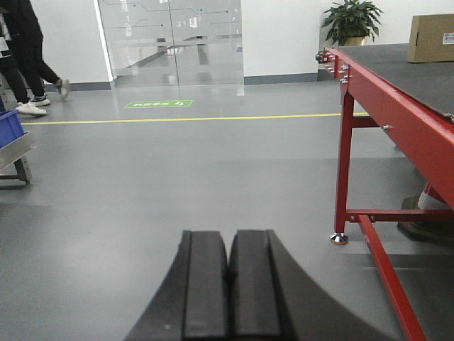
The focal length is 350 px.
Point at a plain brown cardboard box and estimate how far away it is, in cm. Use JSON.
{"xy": [432, 37], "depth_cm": 124.2}
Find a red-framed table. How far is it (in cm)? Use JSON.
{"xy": [397, 106], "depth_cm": 83.4}
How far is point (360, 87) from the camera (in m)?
1.178
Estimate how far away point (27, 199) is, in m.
2.146
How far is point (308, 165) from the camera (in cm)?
234.1
